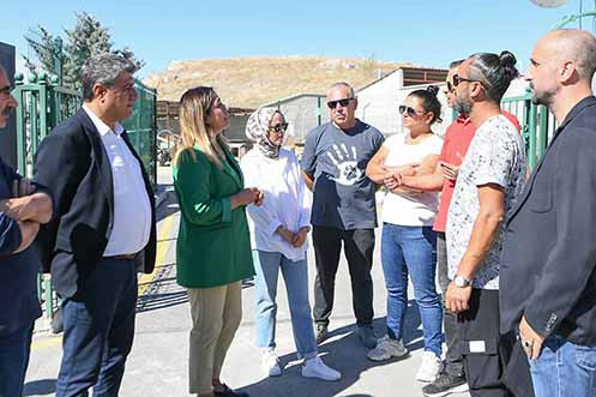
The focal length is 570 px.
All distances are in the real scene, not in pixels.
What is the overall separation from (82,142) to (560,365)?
7.54ft

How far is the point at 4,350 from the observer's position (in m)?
2.24

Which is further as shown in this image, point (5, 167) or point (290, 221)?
point (290, 221)

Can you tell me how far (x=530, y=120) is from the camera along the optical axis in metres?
5.82

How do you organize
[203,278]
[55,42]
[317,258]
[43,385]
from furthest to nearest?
1. [55,42]
2. [317,258]
3. [43,385]
4. [203,278]

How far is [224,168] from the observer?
3442 mm

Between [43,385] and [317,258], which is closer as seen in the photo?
[43,385]

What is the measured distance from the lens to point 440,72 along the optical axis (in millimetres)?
34758

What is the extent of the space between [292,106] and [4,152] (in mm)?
10269

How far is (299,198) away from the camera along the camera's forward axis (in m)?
4.08

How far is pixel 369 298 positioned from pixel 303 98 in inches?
630

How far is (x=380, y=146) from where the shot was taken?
182 inches

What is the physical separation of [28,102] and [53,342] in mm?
2030

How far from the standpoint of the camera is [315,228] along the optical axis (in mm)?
4724

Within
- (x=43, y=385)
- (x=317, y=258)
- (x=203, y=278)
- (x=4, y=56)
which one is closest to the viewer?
(x=203, y=278)

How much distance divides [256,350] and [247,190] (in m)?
1.68

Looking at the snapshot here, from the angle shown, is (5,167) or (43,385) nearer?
(5,167)

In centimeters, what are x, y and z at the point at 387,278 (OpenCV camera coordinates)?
(70, 62, 441)

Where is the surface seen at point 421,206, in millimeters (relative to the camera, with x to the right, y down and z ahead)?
(886, 59, 4070)

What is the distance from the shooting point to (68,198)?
2.74 metres

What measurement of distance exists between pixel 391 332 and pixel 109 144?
8.83 ft

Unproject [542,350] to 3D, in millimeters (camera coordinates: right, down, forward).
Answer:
(930, 578, 2165)

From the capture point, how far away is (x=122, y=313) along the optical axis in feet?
10.1
